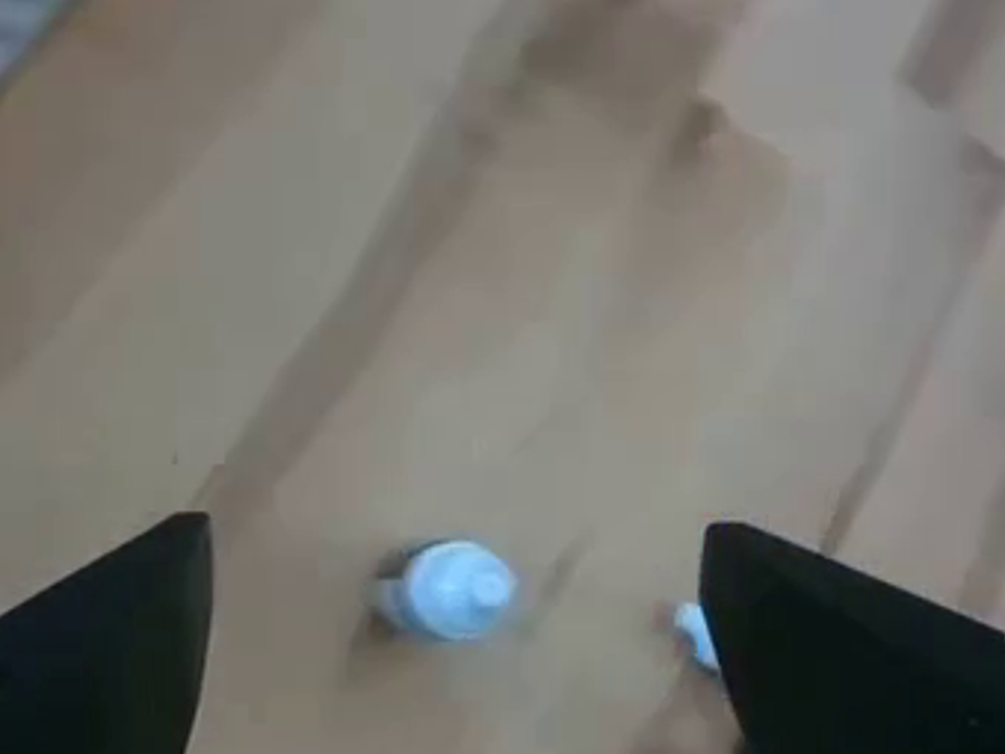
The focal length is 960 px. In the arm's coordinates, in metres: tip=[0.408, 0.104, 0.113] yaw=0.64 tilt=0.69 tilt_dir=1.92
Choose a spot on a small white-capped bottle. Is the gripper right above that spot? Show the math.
Small white-capped bottle: pixel (450, 586)
Going straight down, the gripper lands at: (320, 617)
Gap right in the image: about 0.015 m
Gap up in the image: about 0.002 m
Image right, in the arm's axes = (cos(yaw), sin(yaw)) = (cos(0.64), sin(0.64)) = (0.802, 0.597)
Image up, in the arm's axes = (-sin(yaw), cos(yaw)) = (-0.597, 0.802)
Move = gap right * image right + gap up * image up = 0.015 * (0.802, 0.597) + 0.002 * (-0.597, 0.802) = (0.011, 0.011) m
Target = tip + move = (0.408, 0.104) + (0.011, 0.011) = (0.419, 0.115) m
Distance to move = sqrt(0.011^2 + 0.011^2) = 0.016 m
Lined up (within 0.02 m)? 0.016 < 0.02, so yes
